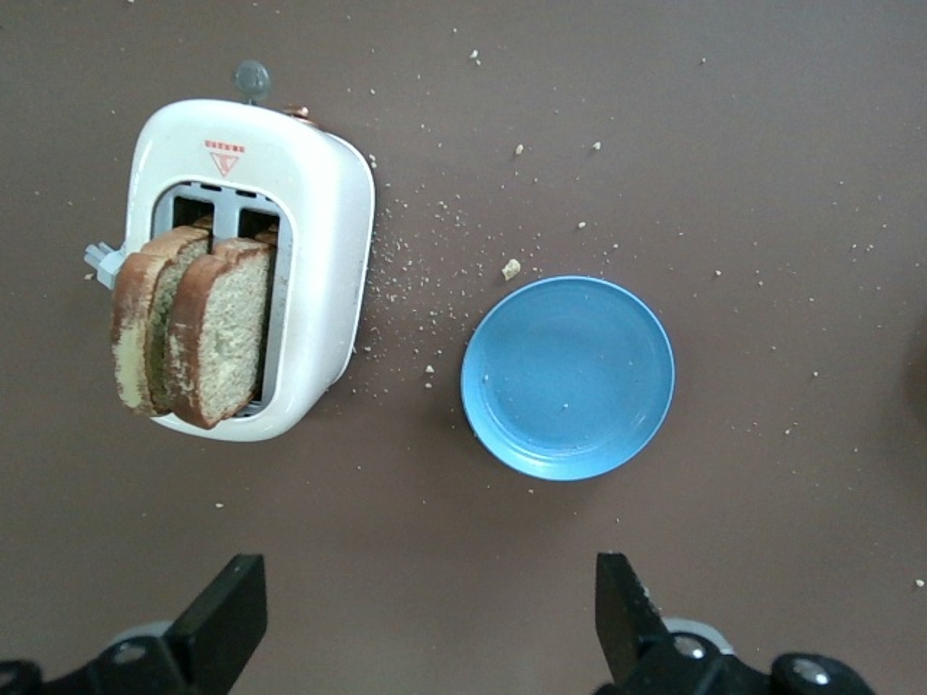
**Question:** At what distance from the camera does the blue plate @ (568, 377) appear?
A: 53.5cm B: 129.8cm C: 202.1cm D: 83.3cm
**Answer:** A

**Question:** How far does the camera sit from the slice @ (217, 326)?
A: 30.9cm B: 8.9cm C: 20.4cm D: 13.5cm
**Answer:** A

**Question:** Does the blue plate @ (568, 377) fit in 10cm of space side to side?
A: Yes B: No
**Answer:** B

